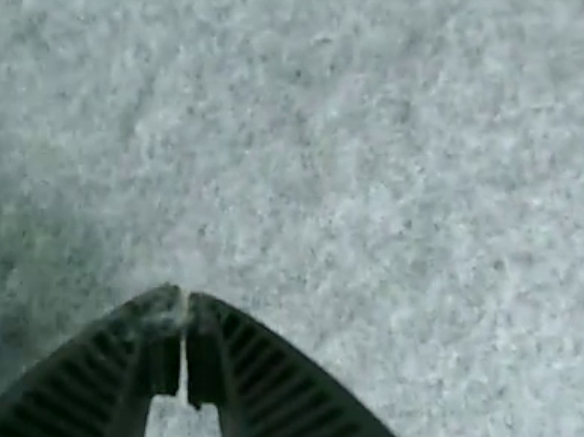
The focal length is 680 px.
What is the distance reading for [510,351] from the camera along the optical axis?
0.551 ft

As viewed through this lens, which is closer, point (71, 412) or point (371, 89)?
point (71, 412)

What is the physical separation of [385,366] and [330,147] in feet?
0.177

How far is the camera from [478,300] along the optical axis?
16.9cm

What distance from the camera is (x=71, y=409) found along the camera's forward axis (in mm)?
94

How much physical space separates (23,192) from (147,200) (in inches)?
1.20

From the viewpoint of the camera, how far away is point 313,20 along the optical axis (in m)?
0.171

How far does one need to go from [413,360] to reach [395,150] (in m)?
0.050

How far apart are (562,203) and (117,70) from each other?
11.4 cm

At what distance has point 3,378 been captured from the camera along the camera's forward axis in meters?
0.160

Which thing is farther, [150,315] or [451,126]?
[451,126]

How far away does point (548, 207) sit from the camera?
171mm

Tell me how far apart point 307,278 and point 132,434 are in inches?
2.70

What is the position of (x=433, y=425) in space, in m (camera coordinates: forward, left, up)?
(0.166, -0.033, -0.048)

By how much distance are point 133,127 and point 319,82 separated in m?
0.048

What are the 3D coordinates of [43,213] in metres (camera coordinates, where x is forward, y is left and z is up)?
(0.163, 0.061, 0.001)

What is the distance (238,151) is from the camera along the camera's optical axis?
16.7 centimetres

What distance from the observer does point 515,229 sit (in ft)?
0.558

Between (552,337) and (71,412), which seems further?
(552,337)

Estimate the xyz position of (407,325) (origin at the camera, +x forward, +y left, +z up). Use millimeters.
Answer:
(167, -27, -25)

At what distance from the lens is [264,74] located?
169mm
